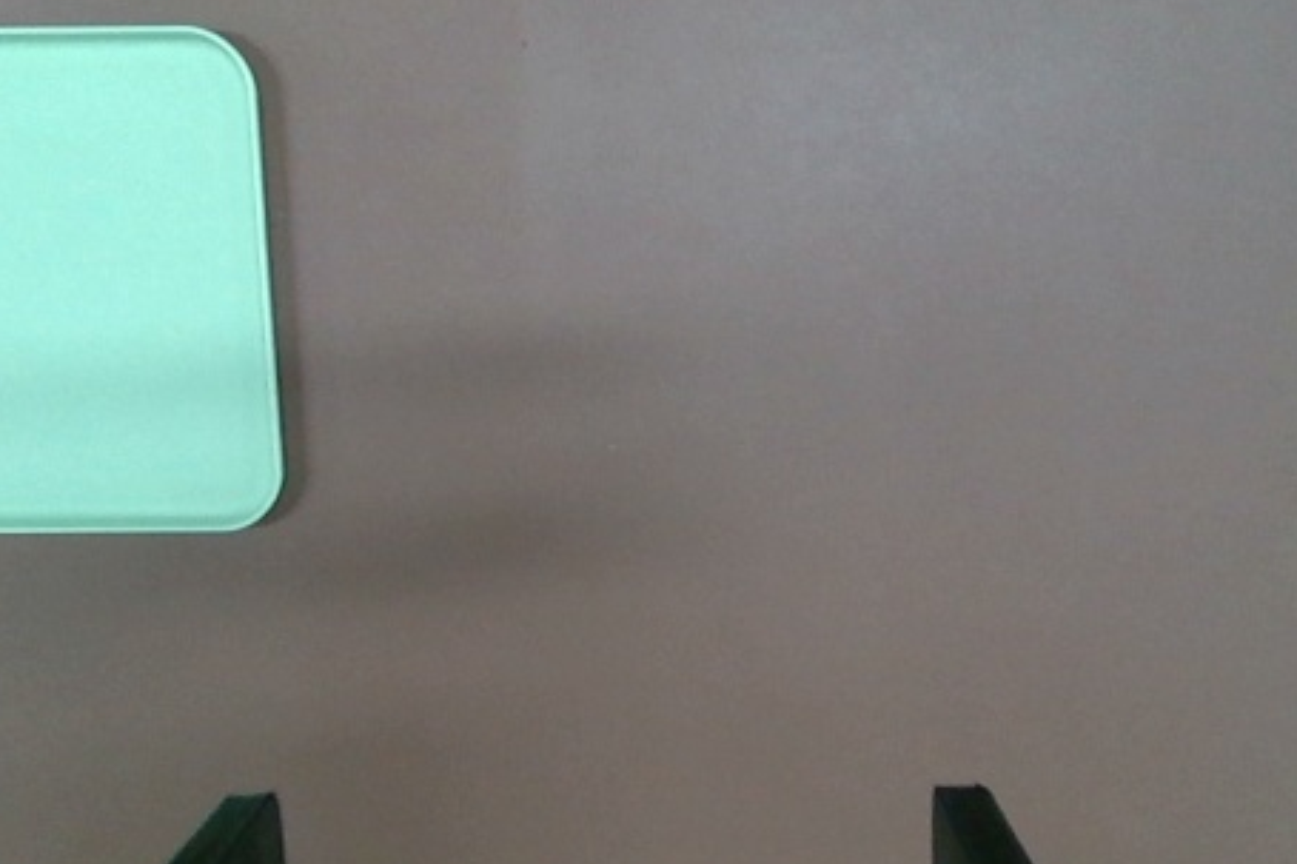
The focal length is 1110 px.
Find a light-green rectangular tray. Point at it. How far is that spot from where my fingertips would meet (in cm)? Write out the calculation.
Where the fingertips would meet: pixel (610, 805), depth ~ 16.4 cm
Light-green rectangular tray: pixel (21, 340), depth ~ 58.9 cm
Forward = object depth - fingertip depth = 58.9 - 16.4 = 42.5 cm
Right of the fingertips ~ -34.5 cm
Down from the fingertips ~ -9.4 cm
Distance = sqrt(forward**2 + right**2 + down**2) = sqrt(42.5**2 + (-34.5)**2 + (-9.4)**2) = 55.5 cm
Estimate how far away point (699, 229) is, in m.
0.584
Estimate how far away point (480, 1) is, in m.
0.563
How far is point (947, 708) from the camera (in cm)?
63.0
